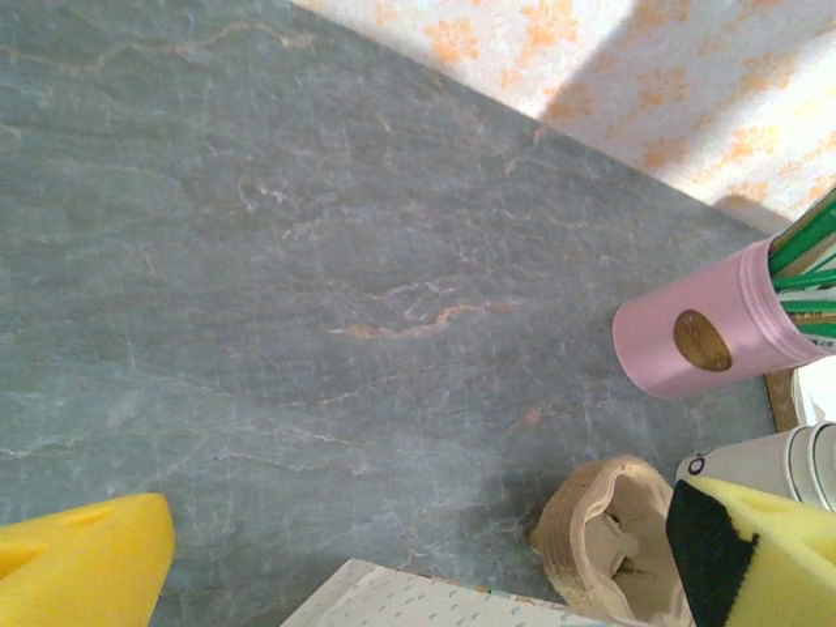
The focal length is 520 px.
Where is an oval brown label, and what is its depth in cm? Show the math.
Pixel: (698, 340)
Endpoints: (679, 316), (721, 371)
Size in pixels = √((721 − 679)² + (371 − 316)²) = 69 px
Real size ≈ 5.6 cm
Distance = focal length × real size / size in pixels = 520 × 5.6 / 69 = 42.2 cm
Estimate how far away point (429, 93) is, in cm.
52.0
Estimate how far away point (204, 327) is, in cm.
34.6
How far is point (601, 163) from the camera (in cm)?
60.4
